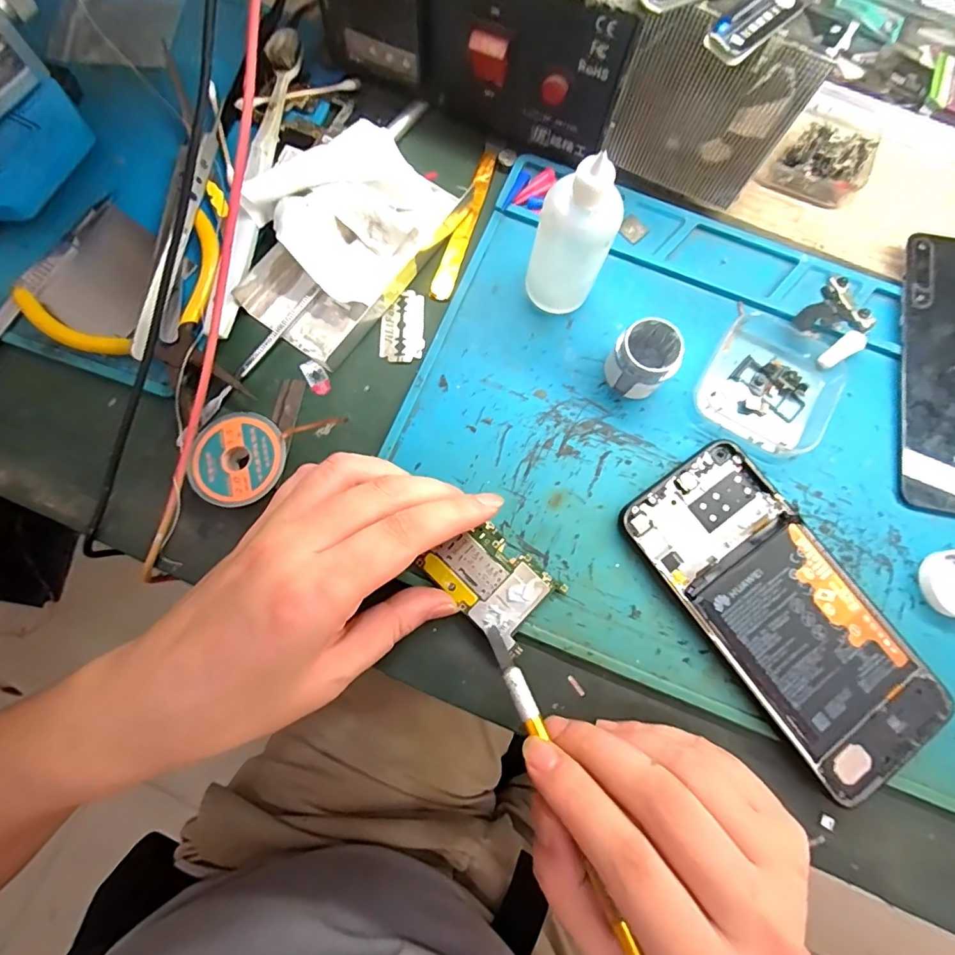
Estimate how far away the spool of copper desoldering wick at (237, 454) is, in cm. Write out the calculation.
Opposite edges: (191, 459), (286, 459)
Physical size ≈ 4.6 cm
Apparent size = 286 − 191 = 95 px
Focal length ≈ 490 px
Depth = focal length × physical size / apparent size = 490 × 4.6 / 95 = 23.7 cm
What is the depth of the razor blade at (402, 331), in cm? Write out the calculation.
Opposite edges: (407, 290), (407, 363)
Physical size ≈ 3.9 cm
Apparent size = 363 − 290 = 73 px
Depth = focal length × physical size / apparent size = 490 × 3.9 / 73 = 26.2 cm
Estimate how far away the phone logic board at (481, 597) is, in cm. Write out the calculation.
Opposite edges: (418, 559), (520, 650)
Physical size ≈ 6.4 cm
Apparent size = √((520 − 418)² + (650 − 559)²) = 137 px
Depth = focal length × physical size / apparent size = 490 × 6.4 / 137 = 22.9 cm
